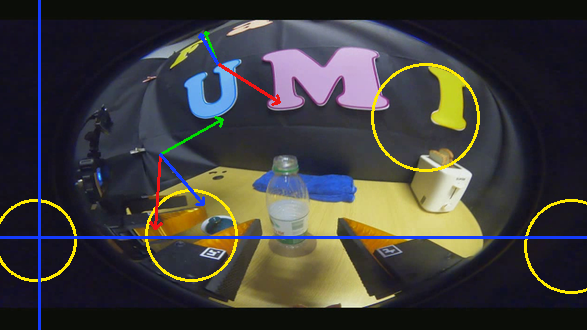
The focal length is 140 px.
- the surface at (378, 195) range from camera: 16.5 in
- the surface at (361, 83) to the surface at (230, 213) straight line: 24.4 in
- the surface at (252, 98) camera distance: 18.8 in
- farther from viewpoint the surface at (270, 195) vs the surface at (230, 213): the surface at (230, 213)
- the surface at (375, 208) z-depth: 13.7 in
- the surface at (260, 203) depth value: 16.5 in
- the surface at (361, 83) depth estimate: 13.4 in
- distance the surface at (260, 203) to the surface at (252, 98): 17.3 in
